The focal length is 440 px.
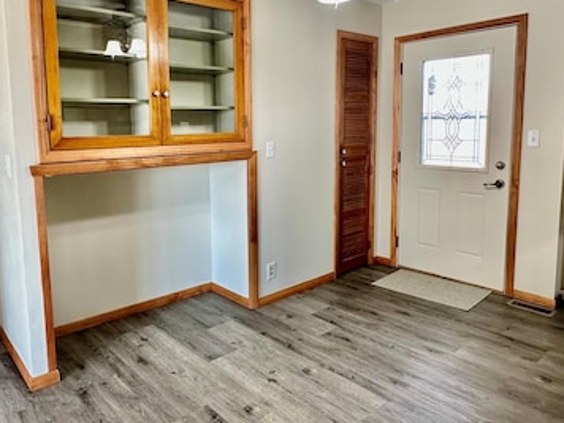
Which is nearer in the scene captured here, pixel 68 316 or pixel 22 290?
pixel 22 290

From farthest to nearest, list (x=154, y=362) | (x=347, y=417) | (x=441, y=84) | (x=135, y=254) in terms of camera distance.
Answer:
(x=441, y=84), (x=135, y=254), (x=154, y=362), (x=347, y=417)

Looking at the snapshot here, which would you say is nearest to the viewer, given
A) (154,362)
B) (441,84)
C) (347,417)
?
(347,417)

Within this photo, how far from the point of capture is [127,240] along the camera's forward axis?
3210mm

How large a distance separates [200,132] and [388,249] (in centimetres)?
233

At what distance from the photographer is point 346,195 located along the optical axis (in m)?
4.03

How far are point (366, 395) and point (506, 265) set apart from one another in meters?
1.91

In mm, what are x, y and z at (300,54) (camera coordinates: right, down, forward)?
(127, -1239, 3400)

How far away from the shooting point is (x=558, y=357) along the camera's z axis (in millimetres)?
2864

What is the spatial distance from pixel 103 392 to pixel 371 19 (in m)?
3.58

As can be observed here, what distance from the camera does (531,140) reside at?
11.3 feet

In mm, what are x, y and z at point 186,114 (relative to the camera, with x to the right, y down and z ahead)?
(-644, -646, 2831)

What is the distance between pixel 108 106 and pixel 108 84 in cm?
13

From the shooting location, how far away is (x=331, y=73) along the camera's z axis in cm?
369

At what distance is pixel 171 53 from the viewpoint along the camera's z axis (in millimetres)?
2760

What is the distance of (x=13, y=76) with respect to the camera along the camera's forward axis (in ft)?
6.62

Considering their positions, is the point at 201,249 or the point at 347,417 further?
the point at 201,249

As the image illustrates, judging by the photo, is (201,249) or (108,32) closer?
(108,32)

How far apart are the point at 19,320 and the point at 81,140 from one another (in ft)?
3.50

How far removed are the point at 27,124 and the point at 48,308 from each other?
3.23 feet

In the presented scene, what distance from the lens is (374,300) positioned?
3.62 metres

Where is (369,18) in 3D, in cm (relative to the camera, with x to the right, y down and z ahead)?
(77, -175, 394)

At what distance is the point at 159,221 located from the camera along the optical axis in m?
3.37
